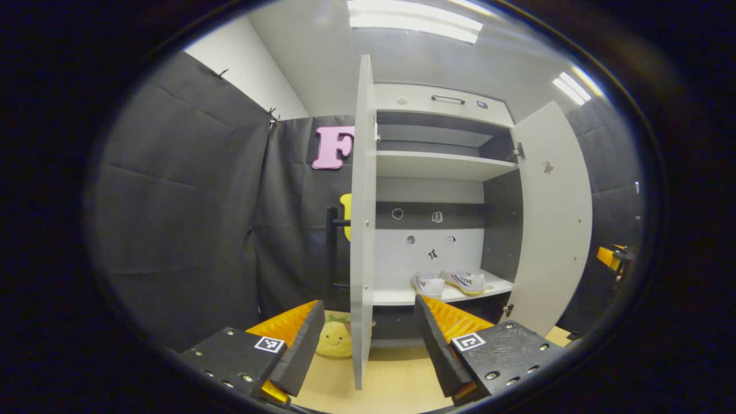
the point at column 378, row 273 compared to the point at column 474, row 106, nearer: the point at column 474, row 106
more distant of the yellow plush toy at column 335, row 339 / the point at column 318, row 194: the point at column 318, row 194
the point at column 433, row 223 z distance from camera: 30.8 inches
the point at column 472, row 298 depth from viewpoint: 18.1 inches
